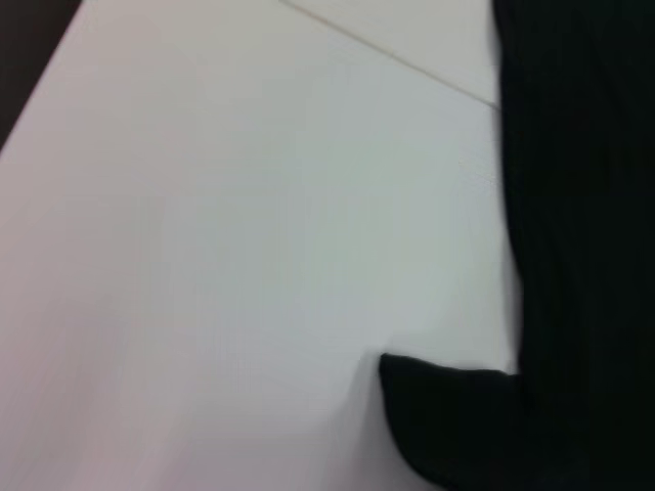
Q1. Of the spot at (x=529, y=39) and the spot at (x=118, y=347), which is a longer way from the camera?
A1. My answer is the spot at (x=529, y=39).

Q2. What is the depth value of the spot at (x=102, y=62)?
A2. The depth is 30.2 cm.

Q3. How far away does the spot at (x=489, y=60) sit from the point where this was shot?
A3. I'd estimate 42.7 cm.

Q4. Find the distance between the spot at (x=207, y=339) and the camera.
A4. The spot at (x=207, y=339) sits about 26.4 cm away.

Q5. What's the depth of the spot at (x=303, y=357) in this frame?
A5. Roughly 27.8 cm from the viewpoint.

